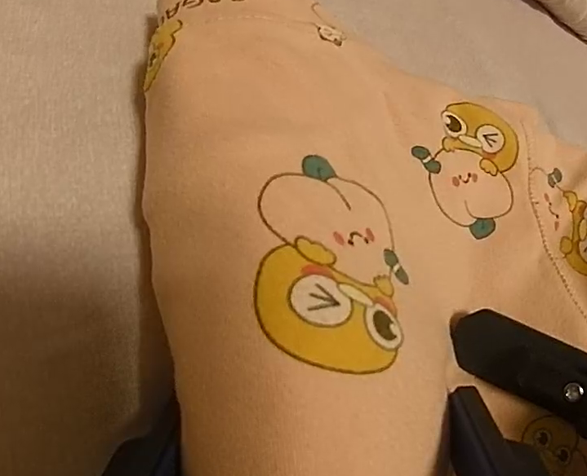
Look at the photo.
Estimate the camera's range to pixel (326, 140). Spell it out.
Eleven centimetres.

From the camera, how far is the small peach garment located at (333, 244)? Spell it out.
Nine centimetres.

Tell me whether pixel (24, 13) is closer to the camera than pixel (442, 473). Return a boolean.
False

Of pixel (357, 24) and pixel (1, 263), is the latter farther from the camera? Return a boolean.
False

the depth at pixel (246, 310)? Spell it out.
Nine centimetres.

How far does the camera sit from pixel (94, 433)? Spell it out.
Nine centimetres.

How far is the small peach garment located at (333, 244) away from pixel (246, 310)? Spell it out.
Two centimetres.

